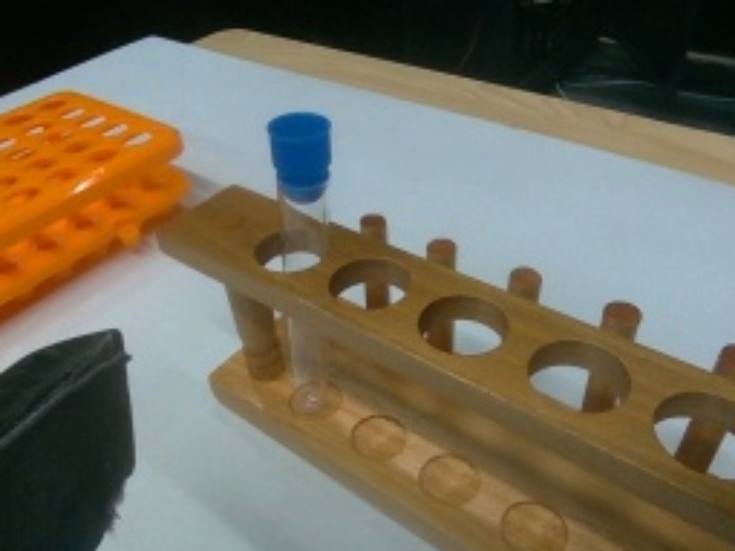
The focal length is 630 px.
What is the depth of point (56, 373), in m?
0.07
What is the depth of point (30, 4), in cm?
108.9
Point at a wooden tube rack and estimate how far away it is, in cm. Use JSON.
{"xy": [534, 480], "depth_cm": 20.4}
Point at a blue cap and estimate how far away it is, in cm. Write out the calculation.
Position in the image: (298, 128)
Endpoints: (299, 113), (299, 200)
Span in pixels = 200 - 113 = 87 px
True span ≈ 2.2 cm
Depth = focal length · true span / span in pixels = 630 · 2.2 / 87 = 15.9 cm
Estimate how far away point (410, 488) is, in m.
0.20
